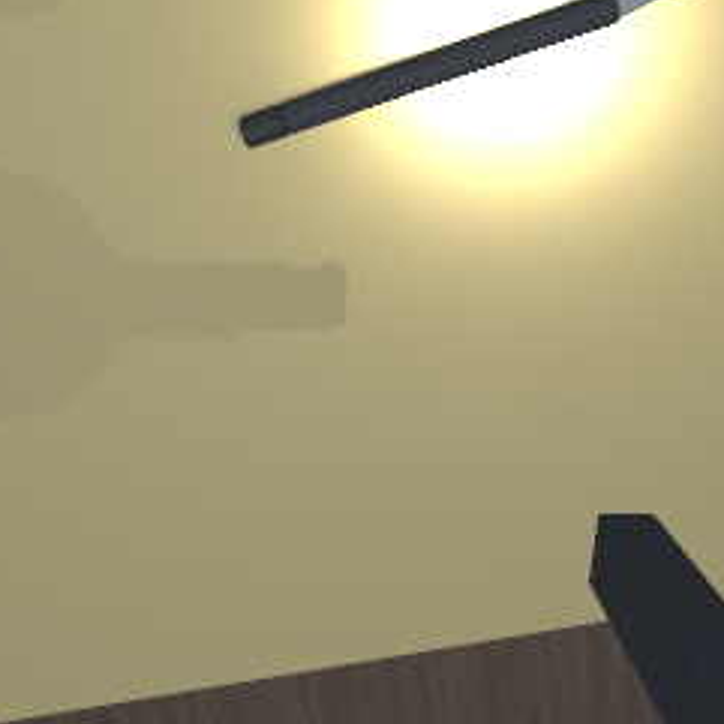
1. Depth reading at pixel <40, 467> in millimetres?
263 mm.
2. Depth reading at the pen @ <449, 61> in millimetres?
214 mm.
3. Depth reading at pixel <352, 539> in millimetres?
286 mm.
4. Depth reading at pixel <710, 277> in millimetres?
260 mm.
5. Depth reading at pixel <151, 608> in millimetres?
289 mm.
6. Depth reading at pixel <106, 437> in millimetres?
261 mm.
7. Checking: how far is pixel <563, 157> from my camera right now in millimetres?
239 mm.
8. How far is it from pixel <710, 277> over to the pen @ <449, 61> in millimetres?
107 mm.
